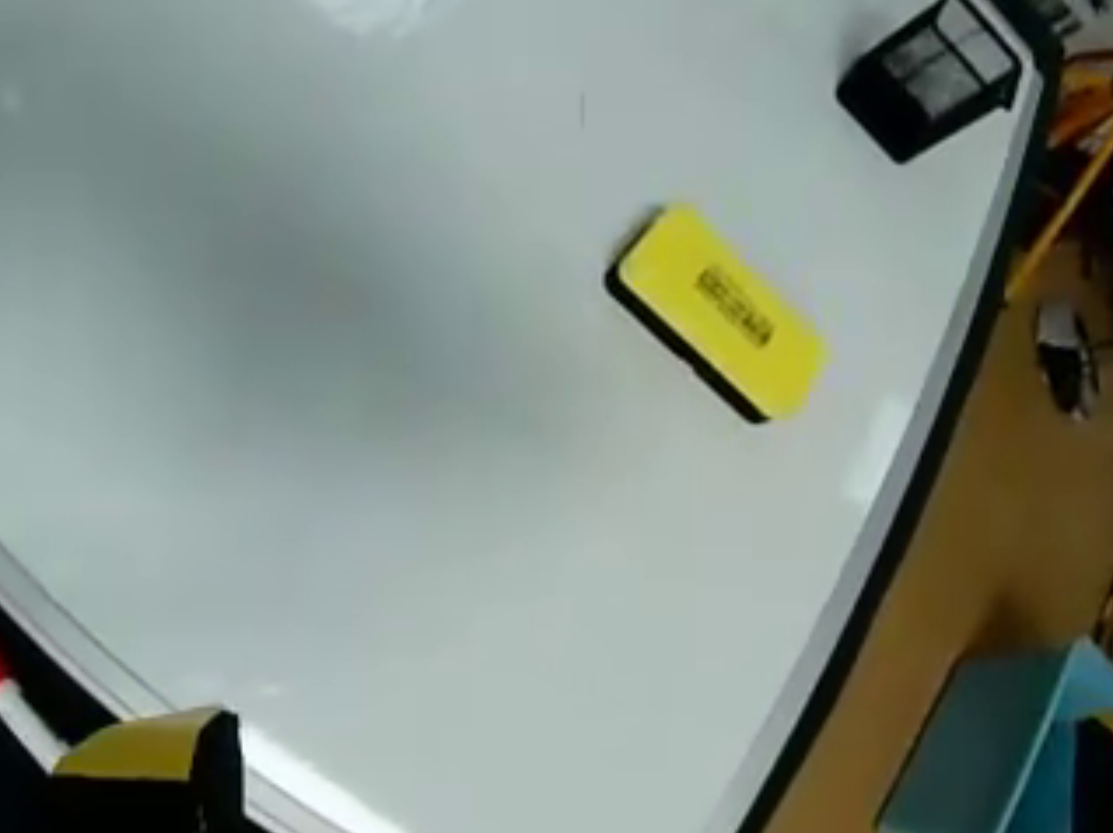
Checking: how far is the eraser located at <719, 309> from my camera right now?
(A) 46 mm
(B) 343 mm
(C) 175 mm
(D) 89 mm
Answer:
(B)
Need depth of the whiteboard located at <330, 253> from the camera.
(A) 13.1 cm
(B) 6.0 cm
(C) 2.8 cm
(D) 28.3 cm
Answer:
(D)
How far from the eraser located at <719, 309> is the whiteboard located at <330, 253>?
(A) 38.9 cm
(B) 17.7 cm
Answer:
(B)
